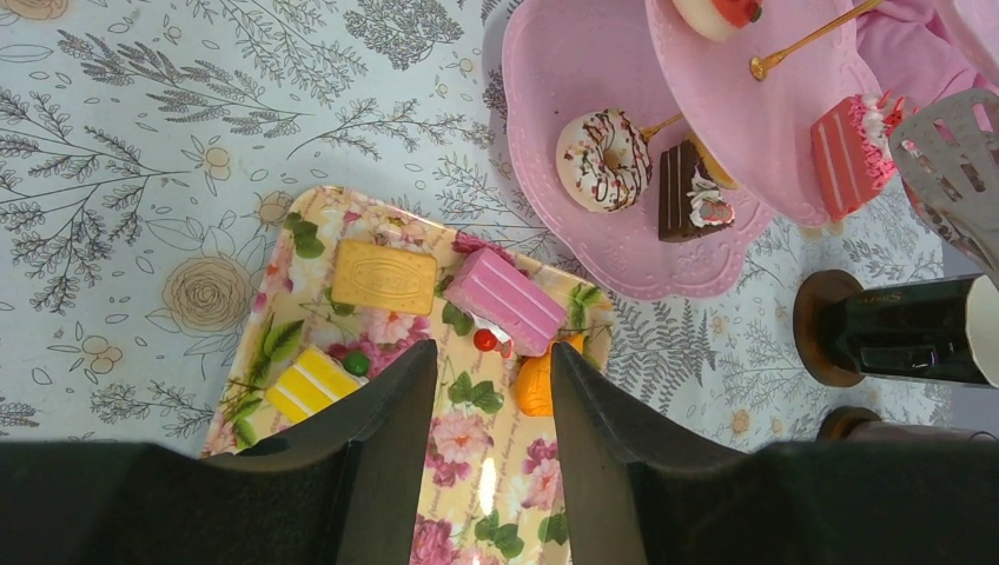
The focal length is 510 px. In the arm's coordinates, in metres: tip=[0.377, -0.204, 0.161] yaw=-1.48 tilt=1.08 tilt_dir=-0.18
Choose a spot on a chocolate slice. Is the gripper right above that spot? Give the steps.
Chocolate slice: at (681, 161)
Going straight down, the gripper lands at: (374, 355)
Error right in the image ≈ 0.214 m
Error up in the image ≈ 0.144 m
Image right, in the arm's axes = (cos(yaw), sin(yaw)) = (cos(-1.48), sin(-1.48)) = (0.091, -0.996)
Image up, in the arm's axes = (-sin(yaw), cos(yaw)) = (0.996, 0.091)
Move = error right × image right + error up × image up = 0.214 × (0.091, -0.996) + 0.144 × (0.996, 0.091) = (0.163, -0.200) m
Target = tip + move = (0.377, -0.204) + (0.163, -0.200) = (0.540, -0.404) m
Distance to move = √(0.163² + (-0.200)²) = 0.258 m
Lined up (within 0.02 m)? 0.258 ≥ 0.02, so no
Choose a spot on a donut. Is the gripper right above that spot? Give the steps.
Donut: at (601, 155)
Going straight down, the gripper lands at: (374, 355)
Error right in the image ≈ 0.128 m
Error up in the image ≈ 0.126 m
Image right, in the arm's axes = (cos(yaw), sin(yaw)) = (cos(-1.48), sin(-1.48)) = (0.091, -0.996)
Image up, in the arm's axes = (-sin(yaw), cos(yaw)) = (0.996, 0.091)
Move = error right × image right + error up × image up = 0.128 × (0.091, -0.996) + 0.126 × (0.996, 0.091) = (0.137, -0.116) m
Target = tip + move = (0.377, -0.204) + (0.137, -0.116) = (0.514, -0.320) m
Distance to move = √(0.137² + (-0.116)²) = 0.180 m
Lined up (within 0.02 m)? 0.180 ≥ 0.02, so no
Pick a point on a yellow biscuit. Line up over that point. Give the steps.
Yellow biscuit: at (383, 276)
Going straight down, the gripper lands at: (374, 355)
Error right in the image ≈ 0.001 m
Error up in the image ≈ 0.044 m
Image right, in the arm's axes = (cos(yaw), sin(yaw)) = (cos(-1.48), sin(-1.48)) = (0.091, -0.996)
Image up, in the arm's axes = (-sin(yaw), cos(yaw)) = (0.996, 0.091)
Move = error right × image right + error up × image up = 0.001 × (0.091, -0.996) + 0.044 × (0.996, 0.091) = (0.044, 0.003) m
Target = tip + move = (0.377, -0.204) + (0.044, 0.003) = (0.421, -0.201) m
Distance to move = √(0.044² + 0.003²) = 0.044 m
Lined up to begin with (within 0.02 m)? 0.044 ≥ 0.02, so no
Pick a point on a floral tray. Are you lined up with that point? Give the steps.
Floral tray: at (490, 518)
Going straight down, the gripper lands at: (374, 355)
Error right in the image ≈ 0.072 m
Error up in the image ≈ -0.096 m
Image right, in the arm's axes = (cos(yaw), sin(yaw)) = (cos(-1.48), sin(-1.48)) = (0.091, -0.996)
Image up, in the arm's axes = (-sin(yaw), cos(yaw)) = (0.996, 0.091)
Move = error right × image right + error up × image up = 0.072 × (0.091, -0.996) + (-0.096) × (0.996, 0.091) = (-0.089, -0.080) m
Target = tip + move = (0.377, -0.204) + (-0.089, -0.080) = (0.288, -0.284) m
Distance to move = √((-0.089)² + (-0.080)²) = 0.120 m
Lined up (within 0.02 m)? 0.120 ≥ 0.02, so no
